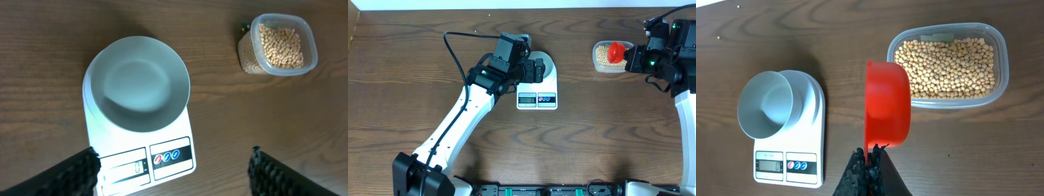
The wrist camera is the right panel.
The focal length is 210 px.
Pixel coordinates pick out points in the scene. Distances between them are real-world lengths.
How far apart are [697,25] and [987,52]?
2.418ft

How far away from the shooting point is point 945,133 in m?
0.346

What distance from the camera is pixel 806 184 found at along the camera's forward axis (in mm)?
382

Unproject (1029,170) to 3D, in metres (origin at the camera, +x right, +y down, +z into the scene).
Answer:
(0.227, 0.103, 0.306)

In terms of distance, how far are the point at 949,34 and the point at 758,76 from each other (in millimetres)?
329

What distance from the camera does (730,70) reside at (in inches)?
20.01

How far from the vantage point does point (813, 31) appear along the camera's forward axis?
45.6cm

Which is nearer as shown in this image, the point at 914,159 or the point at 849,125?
the point at 914,159

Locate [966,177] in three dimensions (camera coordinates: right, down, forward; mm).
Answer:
(148, 120, 326)

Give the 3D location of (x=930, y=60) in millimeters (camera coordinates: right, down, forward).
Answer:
(91, -57, 320)

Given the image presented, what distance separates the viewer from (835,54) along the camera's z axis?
43.1 centimetres

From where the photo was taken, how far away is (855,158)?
93 millimetres

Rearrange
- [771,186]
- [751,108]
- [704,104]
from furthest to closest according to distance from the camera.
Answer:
[704,104] → [771,186] → [751,108]

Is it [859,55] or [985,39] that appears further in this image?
[859,55]

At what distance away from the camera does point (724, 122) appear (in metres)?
0.484

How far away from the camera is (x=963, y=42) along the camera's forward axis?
31.4 centimetres

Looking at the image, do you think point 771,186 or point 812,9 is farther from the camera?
point 812,9

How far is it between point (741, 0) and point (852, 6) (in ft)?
1.099

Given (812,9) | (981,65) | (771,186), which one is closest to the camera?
(981,65)

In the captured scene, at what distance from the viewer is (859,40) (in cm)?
42.1

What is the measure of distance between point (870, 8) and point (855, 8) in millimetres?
34

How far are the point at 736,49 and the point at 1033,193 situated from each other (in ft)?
2.162

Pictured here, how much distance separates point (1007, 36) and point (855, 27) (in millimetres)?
273
